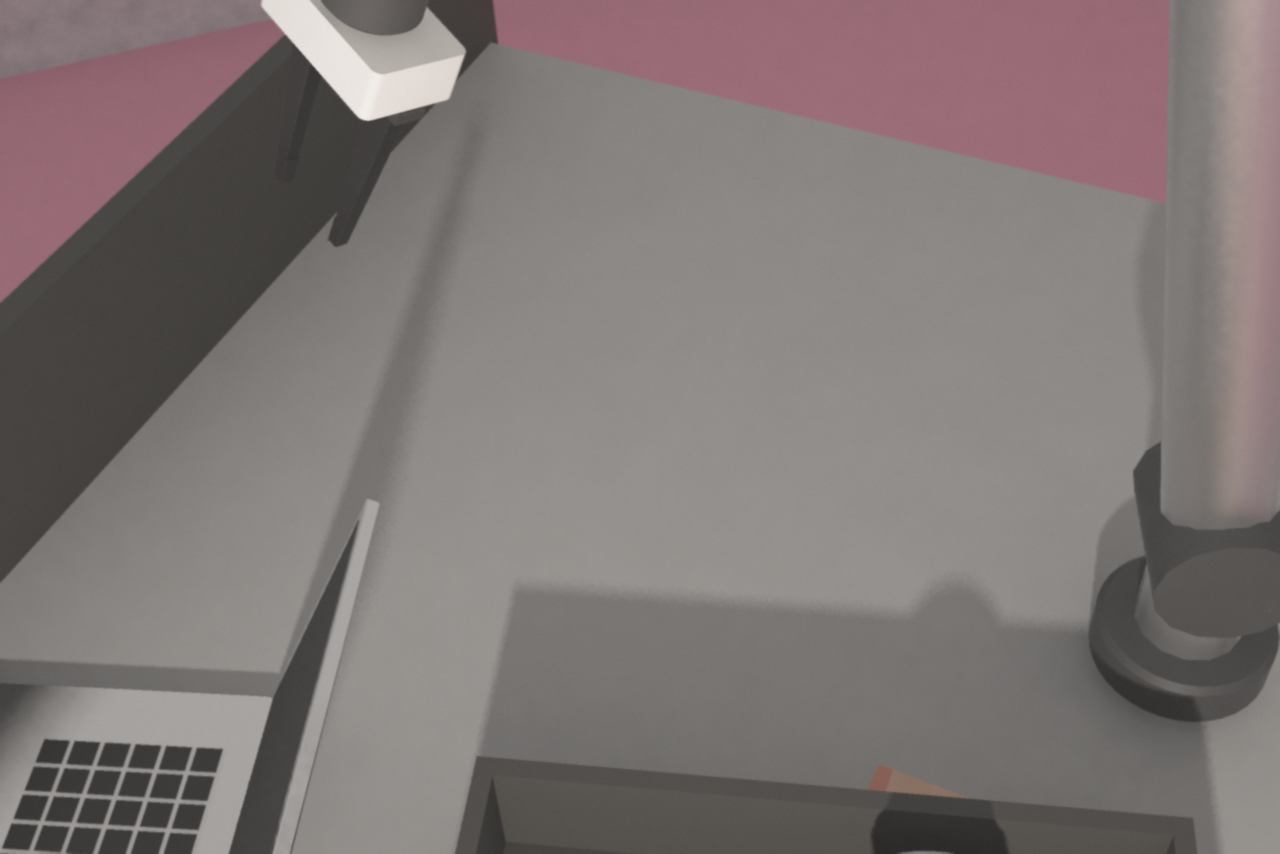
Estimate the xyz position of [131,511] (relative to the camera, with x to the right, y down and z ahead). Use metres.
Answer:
(-0.351, 0.058, 1.127)

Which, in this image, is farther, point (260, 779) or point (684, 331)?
point (684, 331)

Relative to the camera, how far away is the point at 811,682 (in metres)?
1.008

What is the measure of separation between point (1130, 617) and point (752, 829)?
27.6 centimetres

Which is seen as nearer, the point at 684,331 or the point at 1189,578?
the point at 1189,578

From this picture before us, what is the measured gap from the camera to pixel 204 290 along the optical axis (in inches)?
47.44

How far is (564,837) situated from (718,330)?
0.442 meters

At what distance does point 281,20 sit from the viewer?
2.366 ft

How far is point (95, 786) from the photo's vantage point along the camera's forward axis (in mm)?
963

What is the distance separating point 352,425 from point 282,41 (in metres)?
0.302

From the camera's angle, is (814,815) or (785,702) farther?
(785,702)

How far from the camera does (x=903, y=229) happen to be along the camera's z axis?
1299 millimetres

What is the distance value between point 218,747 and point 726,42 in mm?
2394

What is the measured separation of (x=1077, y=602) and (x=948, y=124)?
2.025 m

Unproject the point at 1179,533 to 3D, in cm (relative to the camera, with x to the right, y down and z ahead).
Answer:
(29.5, 5.8, 89.4)

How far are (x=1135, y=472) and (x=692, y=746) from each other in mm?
308

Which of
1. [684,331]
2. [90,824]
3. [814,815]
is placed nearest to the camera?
[814,815]

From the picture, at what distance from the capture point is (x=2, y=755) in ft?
3.221

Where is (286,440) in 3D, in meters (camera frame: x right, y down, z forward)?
(-0.253, 0.010, 1.168)

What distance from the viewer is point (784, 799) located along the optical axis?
86.6cm

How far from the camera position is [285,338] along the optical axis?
48.86 inches

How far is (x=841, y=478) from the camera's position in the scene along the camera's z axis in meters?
1.122

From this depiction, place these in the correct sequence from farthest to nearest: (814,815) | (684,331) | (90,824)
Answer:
1. (684,331)
2. (90,824)
3. (814,815)
